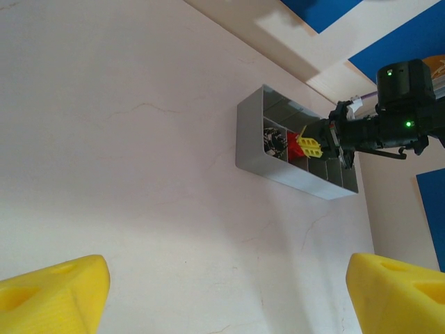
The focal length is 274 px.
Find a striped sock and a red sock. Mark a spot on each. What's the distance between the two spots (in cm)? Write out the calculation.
Striped sock: pixel (273, 141), depth ≈ 48.7 cm
Red sock: pixel (295, 149), depth ≈ 54.1 cm
Offset across the image ≈ 5.5 cm
Depth offset = 54.1 - 48.7 = 5.4 cm
Straight-line distance = √(offset across the image² + depth offset²) = √(5.5² + 5.4²) = 7.7 cm
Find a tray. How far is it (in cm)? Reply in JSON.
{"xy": [278, 167], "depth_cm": 51.4}
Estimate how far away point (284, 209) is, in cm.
58.0
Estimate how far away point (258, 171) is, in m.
0.543
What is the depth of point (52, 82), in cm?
37.0
